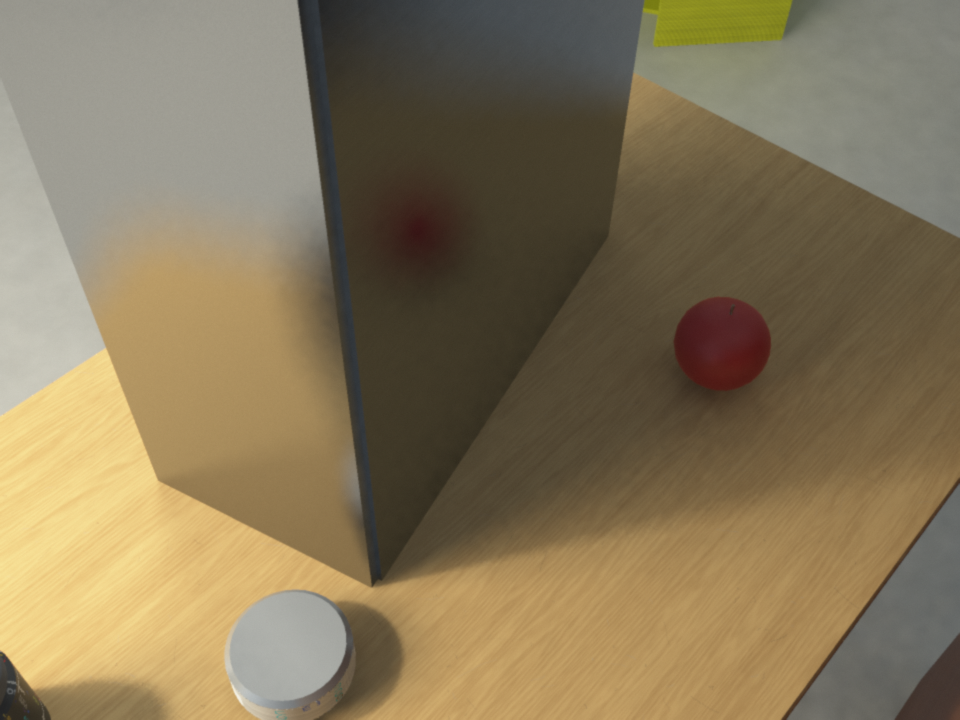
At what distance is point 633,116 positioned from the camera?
1129 millimetres

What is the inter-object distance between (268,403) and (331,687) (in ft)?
0.634

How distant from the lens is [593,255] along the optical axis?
98.0cm

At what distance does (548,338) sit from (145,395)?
0.356 metres

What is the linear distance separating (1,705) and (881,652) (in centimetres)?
125.1

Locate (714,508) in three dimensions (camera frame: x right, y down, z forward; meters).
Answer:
(0.182, 0.115, 0.809)

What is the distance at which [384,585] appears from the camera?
0.762 m

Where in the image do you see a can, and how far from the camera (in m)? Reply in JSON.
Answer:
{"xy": [290, 656], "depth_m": 0.688}

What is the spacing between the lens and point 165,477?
80.4cm

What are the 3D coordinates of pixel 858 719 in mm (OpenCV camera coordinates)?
(520, 494, 1435)

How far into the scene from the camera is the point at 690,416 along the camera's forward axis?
867mm

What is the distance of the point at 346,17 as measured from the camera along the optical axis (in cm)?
43.0

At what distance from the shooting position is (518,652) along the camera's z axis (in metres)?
0.730

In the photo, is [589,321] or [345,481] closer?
[345,481]

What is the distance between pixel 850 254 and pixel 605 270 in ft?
0.780

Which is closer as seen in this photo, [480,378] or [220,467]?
[220,467]

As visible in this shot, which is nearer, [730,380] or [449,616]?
[449,616]

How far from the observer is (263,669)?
68.2 centimetres
